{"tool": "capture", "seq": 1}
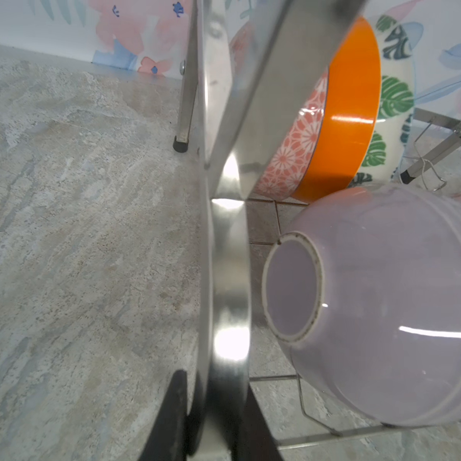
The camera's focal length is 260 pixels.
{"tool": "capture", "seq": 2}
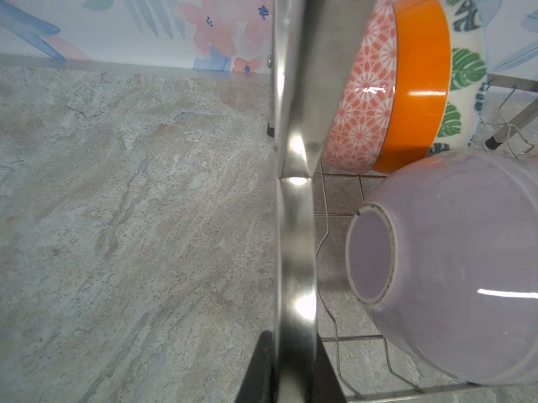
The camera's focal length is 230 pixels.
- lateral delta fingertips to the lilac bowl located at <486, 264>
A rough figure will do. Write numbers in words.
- right by seven centimetres
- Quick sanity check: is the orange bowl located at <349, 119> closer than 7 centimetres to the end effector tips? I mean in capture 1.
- no
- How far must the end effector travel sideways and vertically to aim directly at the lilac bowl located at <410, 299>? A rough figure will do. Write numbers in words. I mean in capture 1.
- right by seven centimetres, then up by three centimetres
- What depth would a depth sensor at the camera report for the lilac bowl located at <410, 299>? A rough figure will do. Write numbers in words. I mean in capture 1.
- nine centimetres
